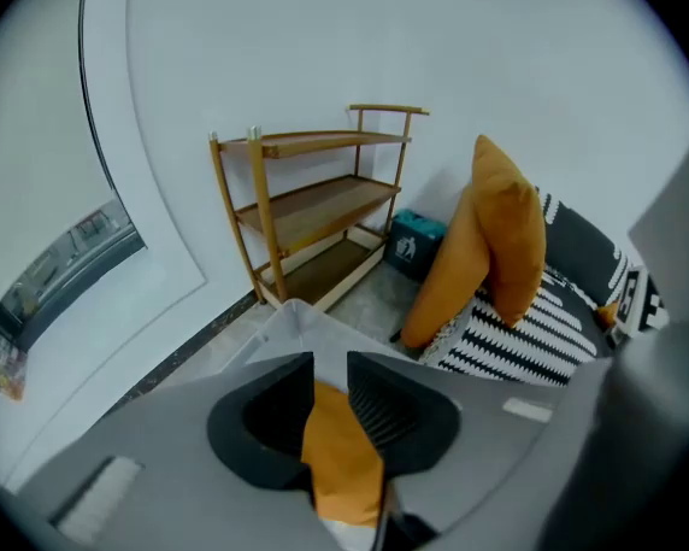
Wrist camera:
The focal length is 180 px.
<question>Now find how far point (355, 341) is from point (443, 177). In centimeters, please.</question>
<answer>Around 88.0 centimeters.</answer>
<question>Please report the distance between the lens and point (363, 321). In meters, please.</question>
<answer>Maybe 0.822 meters.</answer>
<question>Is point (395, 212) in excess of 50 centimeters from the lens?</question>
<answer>Yes</answer>
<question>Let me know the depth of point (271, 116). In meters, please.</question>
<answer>About 0.444 meters.</answer>
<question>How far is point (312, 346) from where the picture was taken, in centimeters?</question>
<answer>That's 60.8 centimeters.</answer>
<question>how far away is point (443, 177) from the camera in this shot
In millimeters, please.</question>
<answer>Roughly 791 millimeters.</answer>
